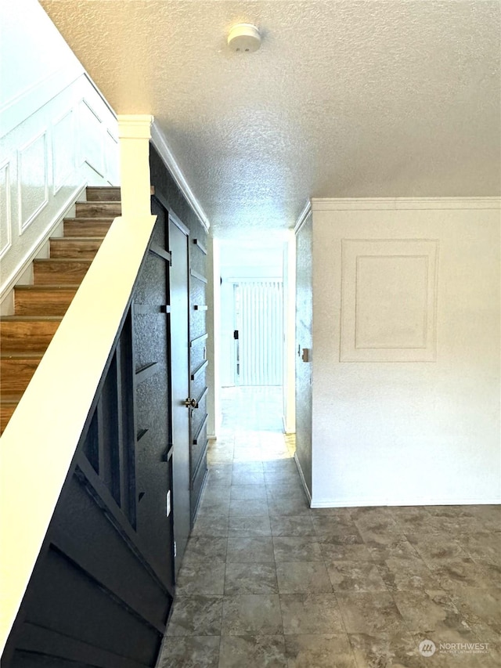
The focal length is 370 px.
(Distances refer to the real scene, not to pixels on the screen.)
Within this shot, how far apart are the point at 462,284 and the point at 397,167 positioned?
115cm

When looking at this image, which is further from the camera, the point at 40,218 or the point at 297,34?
the point at 40,218

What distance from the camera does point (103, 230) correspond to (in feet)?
8.94

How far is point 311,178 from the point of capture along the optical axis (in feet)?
7.30

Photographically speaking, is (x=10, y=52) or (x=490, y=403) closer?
(x=10, y=52)

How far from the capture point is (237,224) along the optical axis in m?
3.58

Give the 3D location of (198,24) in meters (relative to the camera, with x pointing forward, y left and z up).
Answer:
(0.98, 0.14, 0.83)

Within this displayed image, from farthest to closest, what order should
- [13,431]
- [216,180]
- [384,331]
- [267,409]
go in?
[267,409], [384,331], [216,180], [13,431]

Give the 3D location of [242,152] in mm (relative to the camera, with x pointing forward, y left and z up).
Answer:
(1811, 41, 895)

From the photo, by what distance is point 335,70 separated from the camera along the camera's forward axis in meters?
1.18

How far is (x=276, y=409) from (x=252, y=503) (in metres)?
2.88

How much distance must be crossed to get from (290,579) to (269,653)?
18.1 inches

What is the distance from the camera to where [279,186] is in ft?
7.80

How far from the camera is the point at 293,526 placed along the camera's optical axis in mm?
2547

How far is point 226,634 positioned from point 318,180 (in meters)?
2.45

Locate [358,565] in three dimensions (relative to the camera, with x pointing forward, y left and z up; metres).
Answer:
(2.15, -0.63, -1.35)

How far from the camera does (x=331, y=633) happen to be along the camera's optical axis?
66.7 inches

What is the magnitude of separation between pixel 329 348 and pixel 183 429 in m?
1.19

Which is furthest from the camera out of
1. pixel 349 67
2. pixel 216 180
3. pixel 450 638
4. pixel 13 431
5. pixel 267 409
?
pixel 267 409

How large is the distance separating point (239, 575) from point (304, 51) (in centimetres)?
242

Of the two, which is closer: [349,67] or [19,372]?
[349,67]

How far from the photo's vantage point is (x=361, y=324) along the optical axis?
2.73 m

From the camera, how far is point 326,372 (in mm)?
2744
